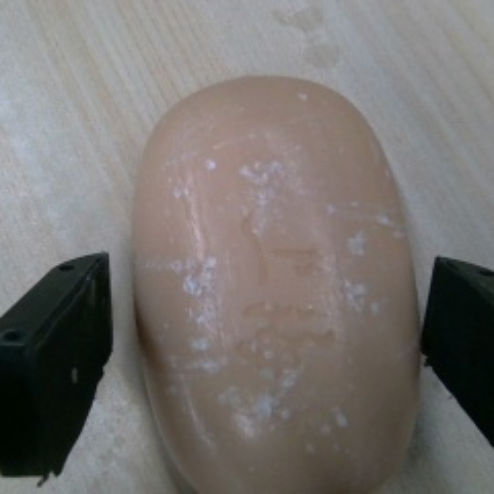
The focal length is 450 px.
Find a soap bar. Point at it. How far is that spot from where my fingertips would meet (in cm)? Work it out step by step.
Where the fingertips would meet: pixel (259, 272), depth ≈ 11.2 cm
Soap bar: pixel (276, 313), depth ≈ 7.2 cm
Forward = object depth − fingertip depth = 7.2 − 11.2 = -4.0 cm
Right of the fingertips ≈ 0.0 cm
Down from the fingertips ≈ 0.4 cm
Straight-line distance = √(forward² + right² + down²) = √((-4.0)² + 0.0² + 0.4²) = 4.0 cm
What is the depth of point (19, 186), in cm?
11.4
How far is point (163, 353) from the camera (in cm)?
7.6
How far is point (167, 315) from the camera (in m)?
0.07
